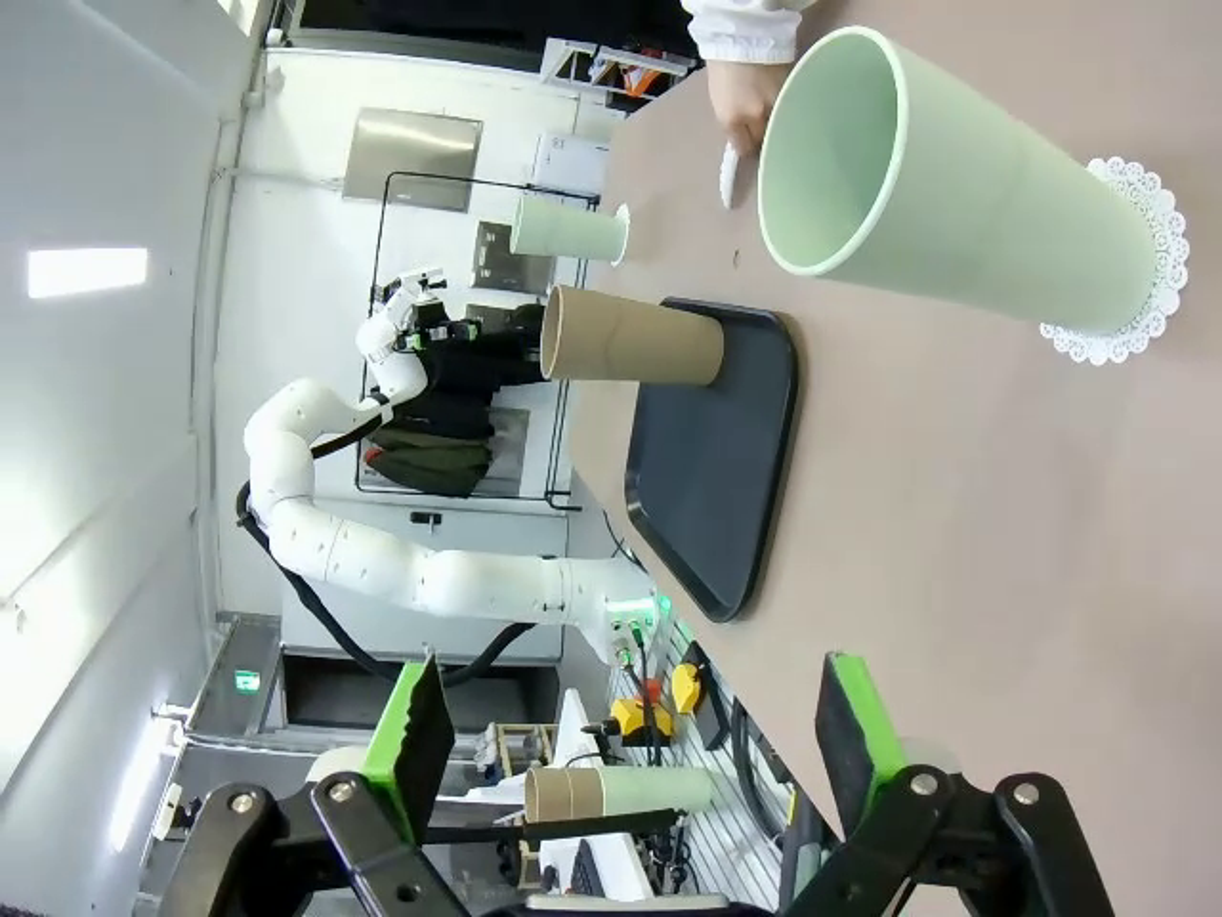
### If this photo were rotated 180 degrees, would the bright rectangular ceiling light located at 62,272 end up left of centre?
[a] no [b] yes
[a] no

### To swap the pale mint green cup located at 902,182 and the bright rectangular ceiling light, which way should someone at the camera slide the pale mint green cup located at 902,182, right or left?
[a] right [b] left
[b] left

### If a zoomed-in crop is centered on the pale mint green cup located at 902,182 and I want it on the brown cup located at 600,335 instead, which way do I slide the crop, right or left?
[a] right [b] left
[b] left

